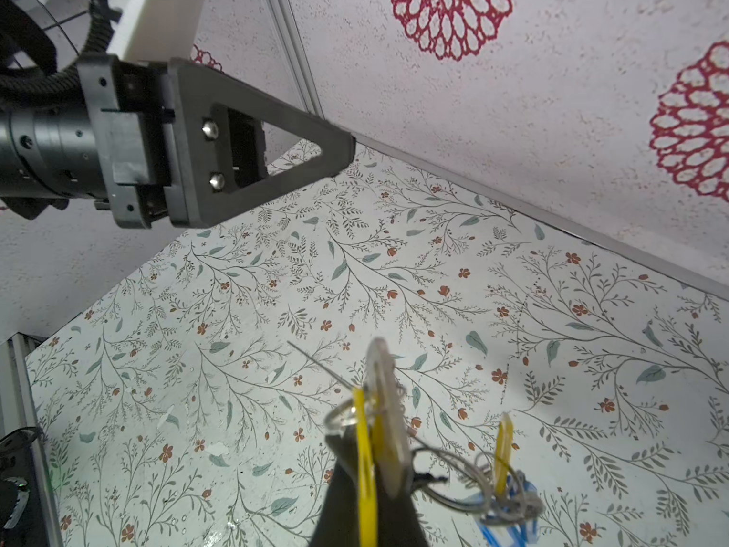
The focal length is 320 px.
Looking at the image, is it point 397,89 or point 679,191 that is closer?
point 679,191

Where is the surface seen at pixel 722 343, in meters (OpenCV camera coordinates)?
(0.392, 0.071, 0.345)

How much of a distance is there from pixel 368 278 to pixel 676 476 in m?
0.386

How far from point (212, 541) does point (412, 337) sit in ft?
1.010

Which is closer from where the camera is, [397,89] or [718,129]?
[718,129]

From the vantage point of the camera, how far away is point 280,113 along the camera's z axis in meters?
0.142

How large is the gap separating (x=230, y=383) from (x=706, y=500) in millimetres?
520

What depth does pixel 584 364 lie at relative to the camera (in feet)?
1.197

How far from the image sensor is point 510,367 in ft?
1.250

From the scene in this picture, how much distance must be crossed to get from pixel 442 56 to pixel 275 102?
0.440 meters

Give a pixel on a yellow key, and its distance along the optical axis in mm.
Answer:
(364, 486), 71 mm

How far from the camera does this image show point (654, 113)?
0.343 m

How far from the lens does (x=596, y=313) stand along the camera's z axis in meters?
0.391

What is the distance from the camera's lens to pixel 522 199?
536 millimetres

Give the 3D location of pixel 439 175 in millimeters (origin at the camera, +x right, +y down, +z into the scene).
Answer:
(139, -170, 586)

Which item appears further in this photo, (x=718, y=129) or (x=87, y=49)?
(x=718, y=129)

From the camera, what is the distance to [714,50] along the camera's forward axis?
0.925 ft

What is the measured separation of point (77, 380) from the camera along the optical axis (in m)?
0.514
